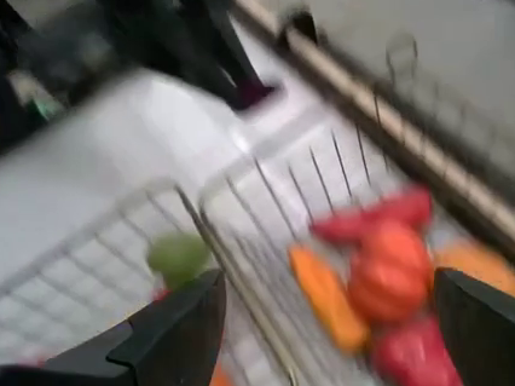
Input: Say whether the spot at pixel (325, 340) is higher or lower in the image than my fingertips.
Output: lower
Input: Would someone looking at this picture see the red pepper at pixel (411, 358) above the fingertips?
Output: no
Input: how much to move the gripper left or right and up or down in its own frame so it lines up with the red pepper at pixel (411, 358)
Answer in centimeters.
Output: right by 7.6, then down by 14.4
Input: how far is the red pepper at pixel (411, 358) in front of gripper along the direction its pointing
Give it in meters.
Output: 0.144
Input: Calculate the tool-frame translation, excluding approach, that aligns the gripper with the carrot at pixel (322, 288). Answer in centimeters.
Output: right by 1.5, then down by 13.3
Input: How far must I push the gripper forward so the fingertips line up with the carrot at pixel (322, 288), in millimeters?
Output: 227
